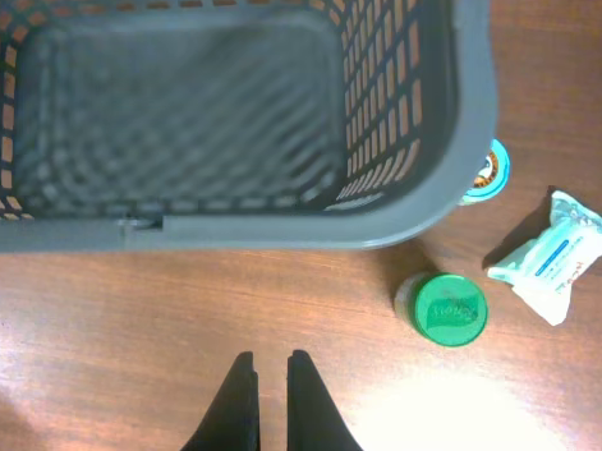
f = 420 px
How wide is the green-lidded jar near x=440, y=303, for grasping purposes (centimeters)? 8.3 cm
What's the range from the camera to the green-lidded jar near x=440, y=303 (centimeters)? 37.3 cm
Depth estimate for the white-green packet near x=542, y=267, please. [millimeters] 422 mm
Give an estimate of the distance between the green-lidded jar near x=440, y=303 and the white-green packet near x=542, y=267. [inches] 5.4 in
